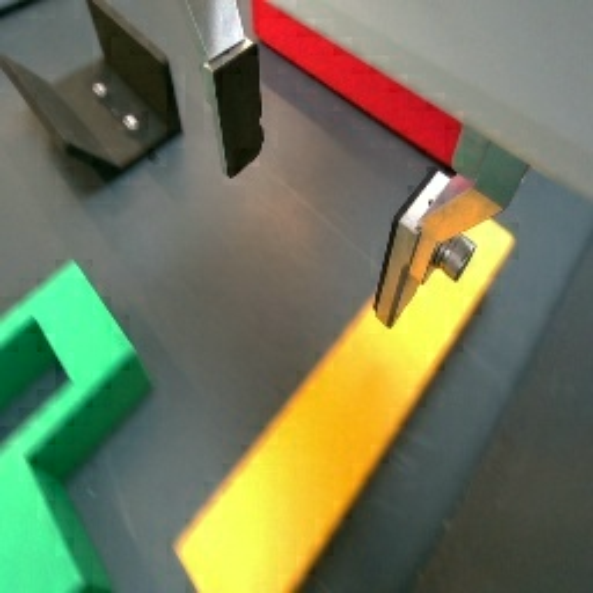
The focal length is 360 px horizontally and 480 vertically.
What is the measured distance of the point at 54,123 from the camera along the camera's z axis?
0.795 ft

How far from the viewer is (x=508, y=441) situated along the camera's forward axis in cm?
17.0

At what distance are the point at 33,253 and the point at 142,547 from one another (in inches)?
6.62

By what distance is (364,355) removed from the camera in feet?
0.542

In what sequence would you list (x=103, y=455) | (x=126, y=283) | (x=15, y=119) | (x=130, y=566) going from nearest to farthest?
(x=130, y=566)
(x=103, y=455)
(x=126, y=283)
(x=15, y=119)

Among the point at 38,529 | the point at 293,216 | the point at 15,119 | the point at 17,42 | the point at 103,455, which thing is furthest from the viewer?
the point at 17,42

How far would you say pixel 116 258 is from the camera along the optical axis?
238mm

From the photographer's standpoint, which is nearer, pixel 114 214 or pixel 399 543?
pixel 399 543

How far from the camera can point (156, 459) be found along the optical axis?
0.180 meters

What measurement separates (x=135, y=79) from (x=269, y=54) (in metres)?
0.127

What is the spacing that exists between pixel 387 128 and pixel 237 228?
145 mm

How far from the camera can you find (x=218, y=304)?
0.221 metres

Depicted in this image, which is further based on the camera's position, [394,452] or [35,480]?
[394,452]

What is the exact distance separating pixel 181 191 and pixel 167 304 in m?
0.076

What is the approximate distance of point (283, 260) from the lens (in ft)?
0.775

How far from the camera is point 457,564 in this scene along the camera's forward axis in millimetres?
145

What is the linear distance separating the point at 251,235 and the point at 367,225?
8.0 centimetres

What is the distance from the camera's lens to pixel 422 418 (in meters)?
0.190

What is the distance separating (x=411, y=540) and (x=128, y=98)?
32.1 cm

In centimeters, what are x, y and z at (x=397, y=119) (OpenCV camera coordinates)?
(8.5, -10.5, 28.5)

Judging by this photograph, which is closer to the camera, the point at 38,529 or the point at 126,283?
the point at 38,529

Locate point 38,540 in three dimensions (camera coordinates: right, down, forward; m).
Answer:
(-0.096, 0.070, 0.137)

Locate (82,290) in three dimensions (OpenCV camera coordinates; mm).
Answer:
(-109, -2, 189)
